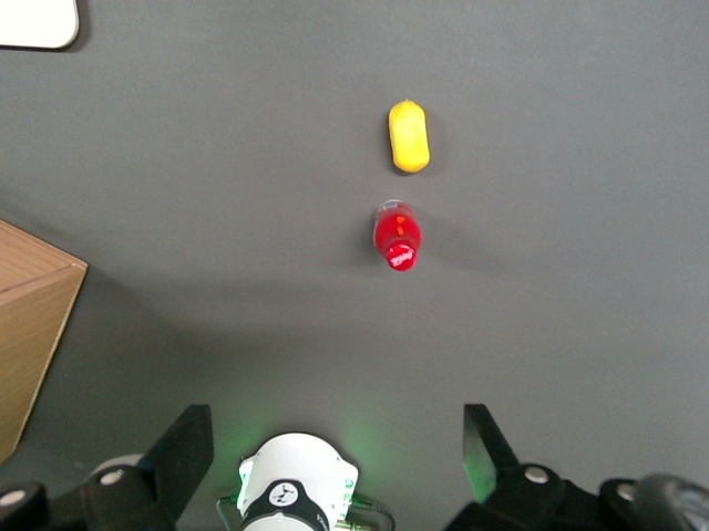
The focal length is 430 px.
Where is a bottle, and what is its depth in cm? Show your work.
Position in the image: (397, 231)
Edges: (373, 234), (420, 237)
Apparent size = √((420 − 373)² + (237 − 234)²) = 47 px
True size ≈ 4.9 cm
Depth = focal length × true size / apparent size = 430 × 4.9 / 47 = 44.8 cm
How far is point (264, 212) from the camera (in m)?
0.568
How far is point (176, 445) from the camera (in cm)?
11.5
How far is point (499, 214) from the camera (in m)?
0.562
